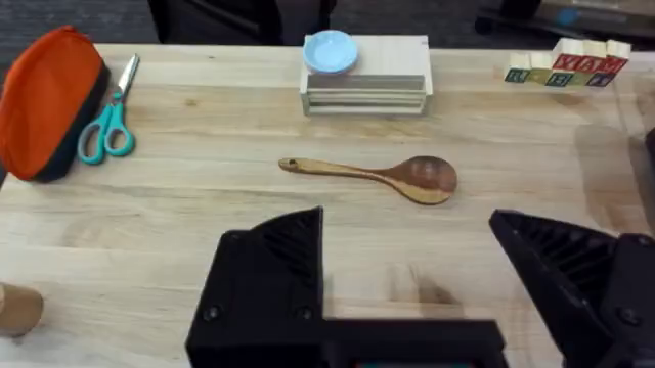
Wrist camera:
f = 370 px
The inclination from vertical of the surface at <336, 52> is 84°.
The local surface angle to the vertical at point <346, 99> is 1°.
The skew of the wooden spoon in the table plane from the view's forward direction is 84°.
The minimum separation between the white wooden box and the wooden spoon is 7.3 cm.
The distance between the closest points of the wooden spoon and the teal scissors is 21.9 cm.
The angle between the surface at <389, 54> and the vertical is 90°.
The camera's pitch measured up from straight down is 26°.
